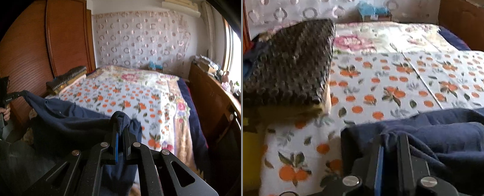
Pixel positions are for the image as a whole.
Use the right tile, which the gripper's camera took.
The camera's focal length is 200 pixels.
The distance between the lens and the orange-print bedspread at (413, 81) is 444mm.
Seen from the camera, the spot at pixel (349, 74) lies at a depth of 455mm.
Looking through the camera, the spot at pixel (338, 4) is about 1991mm away.
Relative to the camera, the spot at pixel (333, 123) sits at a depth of 334mm.
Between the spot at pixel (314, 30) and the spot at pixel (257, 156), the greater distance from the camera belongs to the spot at pixel (314, 30).
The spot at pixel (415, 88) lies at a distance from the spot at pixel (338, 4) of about 1874mm.
